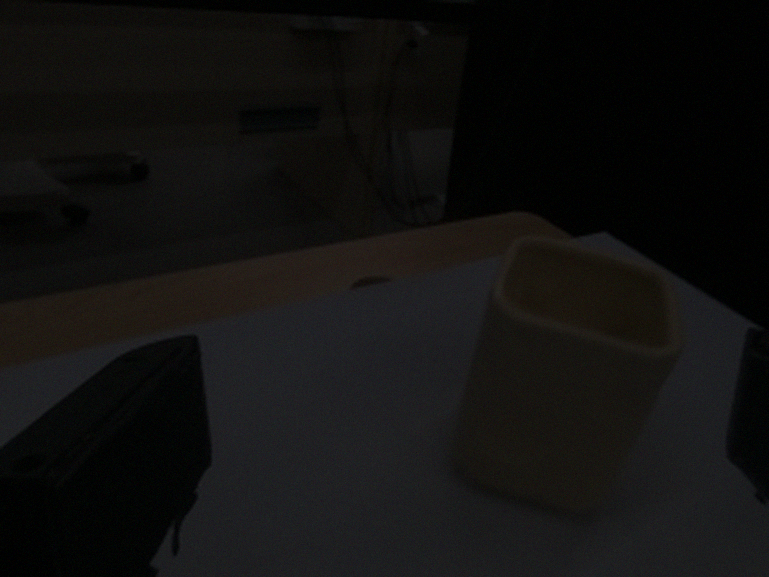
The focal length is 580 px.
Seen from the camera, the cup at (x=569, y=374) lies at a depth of 24.3 cm.
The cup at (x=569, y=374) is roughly 7.8 cm across.
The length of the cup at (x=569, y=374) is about 13.0 cm.
